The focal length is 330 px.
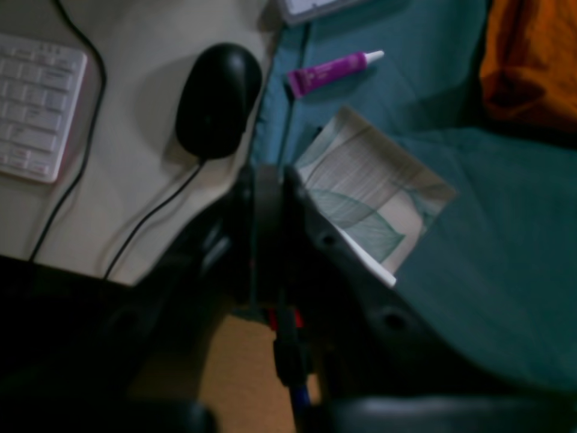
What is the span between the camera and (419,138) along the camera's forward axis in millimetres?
289

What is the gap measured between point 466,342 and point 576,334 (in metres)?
0.083

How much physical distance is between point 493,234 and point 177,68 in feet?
1.031

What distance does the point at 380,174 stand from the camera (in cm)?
27.9

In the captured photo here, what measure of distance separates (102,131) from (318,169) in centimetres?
20.4

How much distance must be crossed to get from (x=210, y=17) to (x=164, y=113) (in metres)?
0.106

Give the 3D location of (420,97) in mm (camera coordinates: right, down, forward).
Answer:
(115, -104, 295)

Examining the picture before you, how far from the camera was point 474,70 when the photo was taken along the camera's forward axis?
299 millimetres

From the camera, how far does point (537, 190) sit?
281mm

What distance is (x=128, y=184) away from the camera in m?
0.286

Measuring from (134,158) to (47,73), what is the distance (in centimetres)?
10.4

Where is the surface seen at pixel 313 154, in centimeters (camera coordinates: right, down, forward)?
(2.1, -5.3, 28.0)

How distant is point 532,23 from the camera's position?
300mm

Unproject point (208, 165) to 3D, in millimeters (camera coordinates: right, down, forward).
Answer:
(-72, -45, 288)

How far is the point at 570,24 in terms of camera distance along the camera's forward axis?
301 millimetres

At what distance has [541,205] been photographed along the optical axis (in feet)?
0.917

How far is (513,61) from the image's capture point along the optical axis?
0.971ft

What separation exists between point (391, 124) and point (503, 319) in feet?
0.596
